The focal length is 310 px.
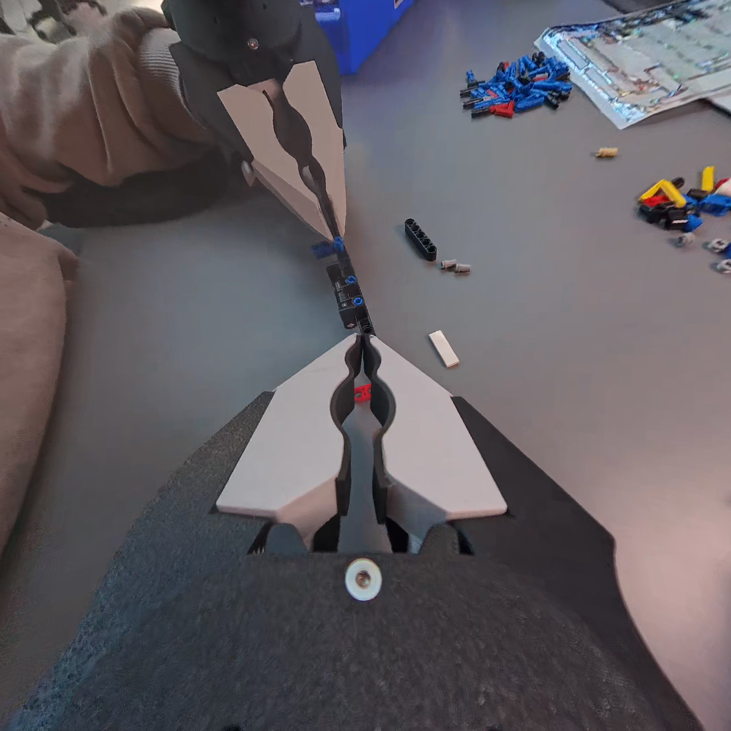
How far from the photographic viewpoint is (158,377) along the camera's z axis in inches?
8.28

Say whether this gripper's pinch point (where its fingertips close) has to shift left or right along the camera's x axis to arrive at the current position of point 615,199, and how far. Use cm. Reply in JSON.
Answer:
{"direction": "right", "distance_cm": 17.5}

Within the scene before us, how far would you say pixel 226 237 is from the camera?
263 millimetres

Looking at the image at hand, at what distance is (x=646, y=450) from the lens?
14.8 cm

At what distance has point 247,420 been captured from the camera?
3.37 inches

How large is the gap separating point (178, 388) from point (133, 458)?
4.8cm

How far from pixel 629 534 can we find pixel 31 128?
1.624 ft

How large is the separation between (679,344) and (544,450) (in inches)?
3.84

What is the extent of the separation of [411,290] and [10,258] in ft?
0.934

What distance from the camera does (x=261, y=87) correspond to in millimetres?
193

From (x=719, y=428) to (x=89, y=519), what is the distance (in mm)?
333

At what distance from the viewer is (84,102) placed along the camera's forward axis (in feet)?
0.801

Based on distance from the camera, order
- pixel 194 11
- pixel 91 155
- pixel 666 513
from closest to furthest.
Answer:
pixel 666 513
pixel 194 11
pixel 91 155

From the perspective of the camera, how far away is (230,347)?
213 millimetres

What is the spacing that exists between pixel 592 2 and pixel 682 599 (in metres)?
0.540

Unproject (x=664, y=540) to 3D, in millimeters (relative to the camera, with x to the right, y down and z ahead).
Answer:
(130, 76, 133)

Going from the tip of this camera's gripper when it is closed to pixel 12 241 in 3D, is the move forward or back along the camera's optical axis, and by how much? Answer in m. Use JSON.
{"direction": "forward", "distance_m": 0.071}

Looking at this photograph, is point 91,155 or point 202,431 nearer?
point 202,431

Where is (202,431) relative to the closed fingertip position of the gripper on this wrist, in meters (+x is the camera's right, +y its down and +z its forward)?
(-0.100, 0.055, 0.035)

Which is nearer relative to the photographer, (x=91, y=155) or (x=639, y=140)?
(x=639, y=140)

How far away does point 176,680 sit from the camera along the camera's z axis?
40 mm

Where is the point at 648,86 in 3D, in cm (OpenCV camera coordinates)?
(23.4, -23.0, 25.3)

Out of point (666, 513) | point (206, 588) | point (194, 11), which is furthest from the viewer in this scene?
point (194, 11)

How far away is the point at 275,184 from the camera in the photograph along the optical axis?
18.6 cm

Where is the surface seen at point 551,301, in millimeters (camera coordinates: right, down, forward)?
(115, -40, 190)

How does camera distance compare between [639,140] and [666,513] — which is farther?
[639,140]

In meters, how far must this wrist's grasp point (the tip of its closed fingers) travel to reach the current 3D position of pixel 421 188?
0.170
